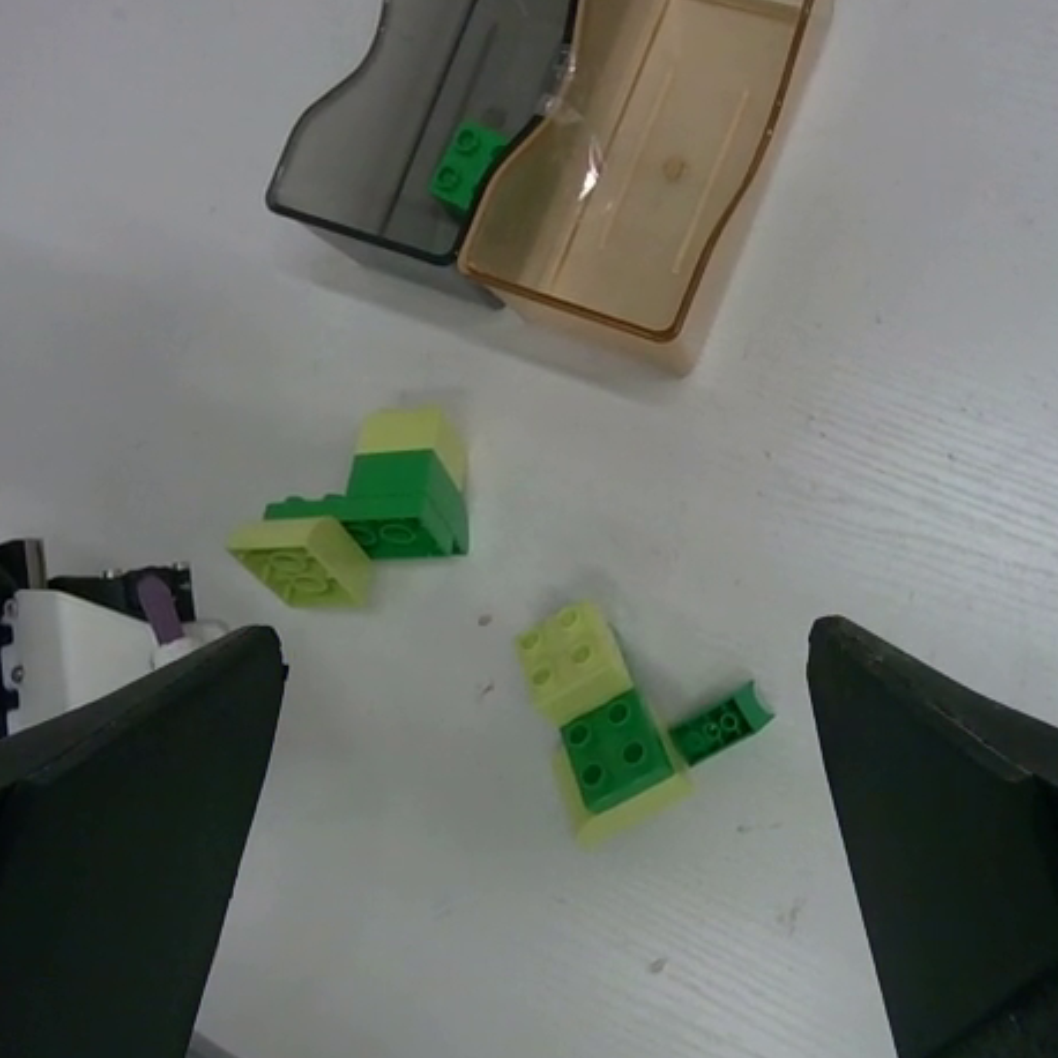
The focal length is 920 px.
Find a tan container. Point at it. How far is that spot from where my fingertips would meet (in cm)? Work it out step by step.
Where the fingertips would meet: pixel (543, 640), depth ~ 14.9 cm
Tan container: pixel (608, 232), depth ~ 36.1 cm
Ahead = object depth - fingertip depth = 36.1 - 14.9 = 21.2 cm
Right of the fingertips ~ 1.8 cm
Down from the fingertips ~ -13.4 cm
Distance = sqrt(ahead**2 + right**2 + down**2) = sqrt(21.2**2 + 1.8**2 + (-13.4)**2) = 25.1 cm
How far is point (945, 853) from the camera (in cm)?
9.4
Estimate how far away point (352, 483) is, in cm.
33.4
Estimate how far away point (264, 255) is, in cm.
39.8
